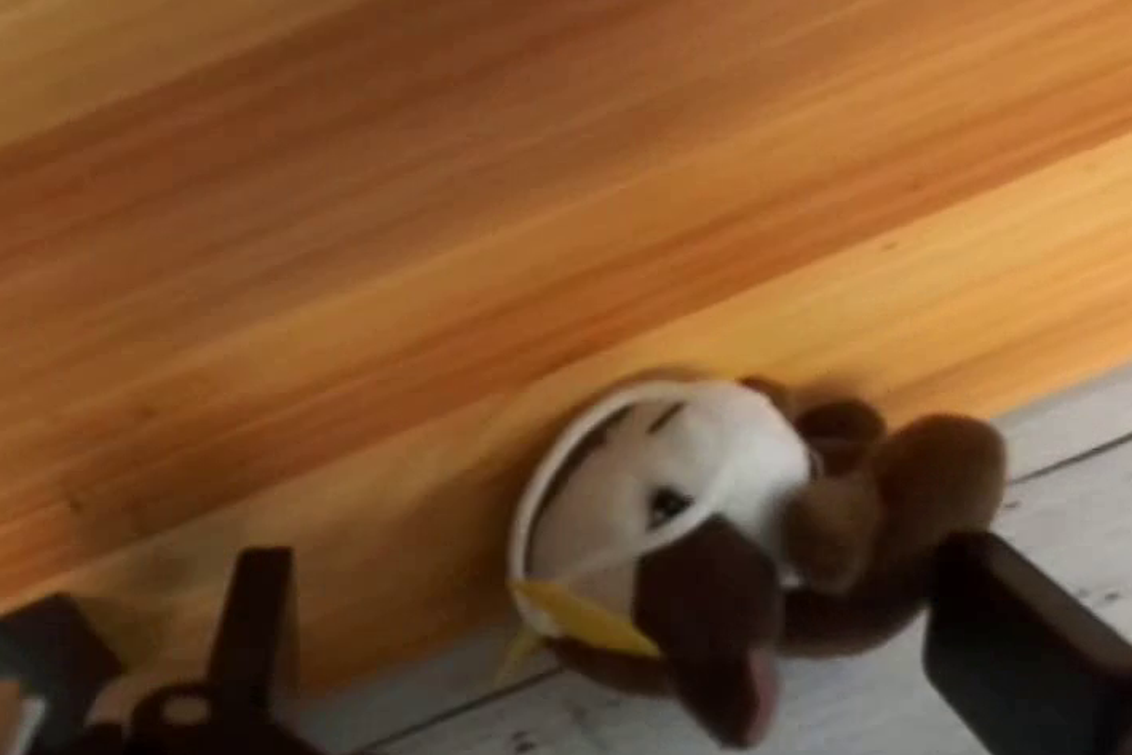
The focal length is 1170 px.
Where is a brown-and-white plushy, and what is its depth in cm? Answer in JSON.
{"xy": [736, 522], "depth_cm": 15.2}
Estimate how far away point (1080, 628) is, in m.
0.125
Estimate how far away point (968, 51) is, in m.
0.143
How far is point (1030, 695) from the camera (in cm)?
13.0
